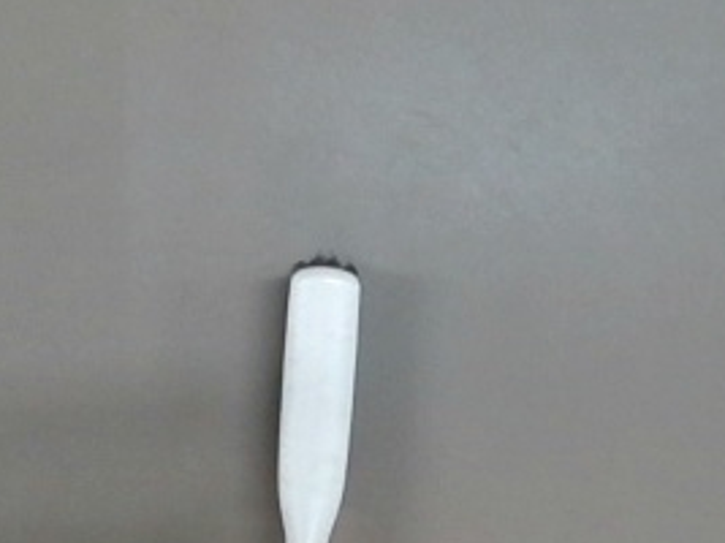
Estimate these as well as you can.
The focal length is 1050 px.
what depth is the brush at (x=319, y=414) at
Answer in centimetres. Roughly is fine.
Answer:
58 cm
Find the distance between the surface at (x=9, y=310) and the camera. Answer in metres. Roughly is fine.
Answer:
0.61 m
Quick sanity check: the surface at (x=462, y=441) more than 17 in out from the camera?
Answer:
yes
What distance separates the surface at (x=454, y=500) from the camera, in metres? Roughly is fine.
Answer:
0.63 m
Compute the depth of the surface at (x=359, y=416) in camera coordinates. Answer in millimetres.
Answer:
623 mm
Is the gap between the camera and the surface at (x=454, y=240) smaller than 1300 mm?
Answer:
yes
